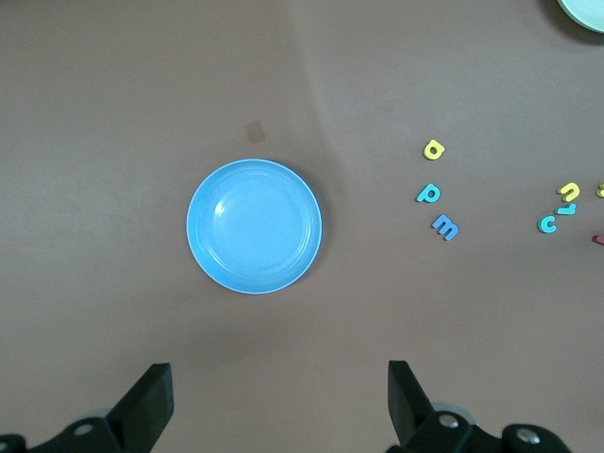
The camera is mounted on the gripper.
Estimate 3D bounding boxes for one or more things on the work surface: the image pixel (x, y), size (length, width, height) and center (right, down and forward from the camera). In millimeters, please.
- blue plate: [254, 226], [193, 193, 20], [-71, 1, 547] mm

